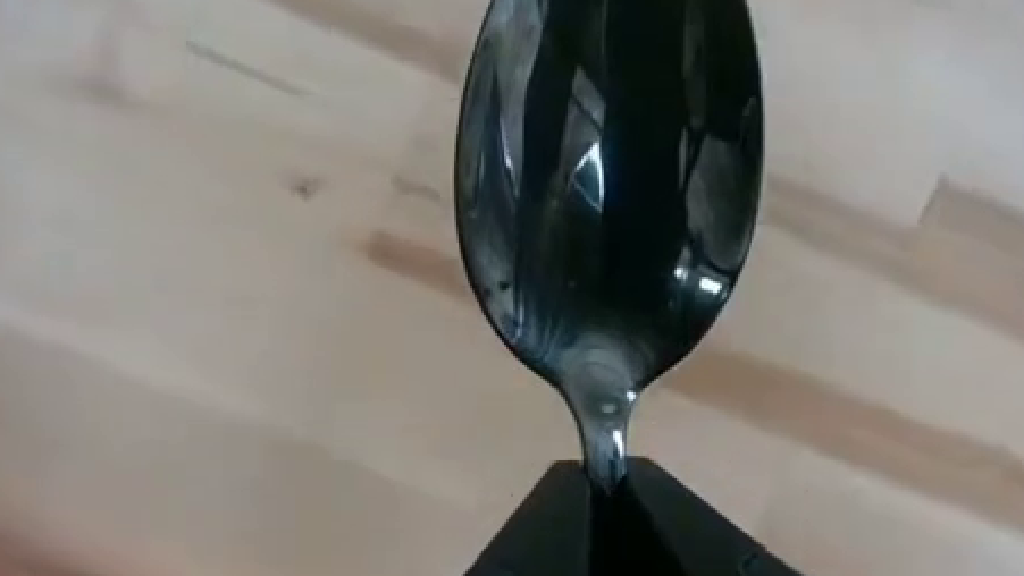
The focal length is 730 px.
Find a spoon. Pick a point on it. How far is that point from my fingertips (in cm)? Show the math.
Where the fingertips would meet: pixel (597, 488), depth ≈ 10.9 cm
Spoon: pixel (611, 132), depth ≈ 9.1 cm
Ahead = object depth − fingertip depth = 9.1 − 10.9 = -1.8 cm
Right of the fingertips ≈ 0.0 cm
Down from the fingertips ≈ -4.7 cm
Straight-line distance = √(ahead² + right² + down²) = √((-1.8)² + 0.0² + (-4.7)²) = 5.0 cm
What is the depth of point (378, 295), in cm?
16.5
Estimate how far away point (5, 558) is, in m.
0.168
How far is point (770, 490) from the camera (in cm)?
17.8
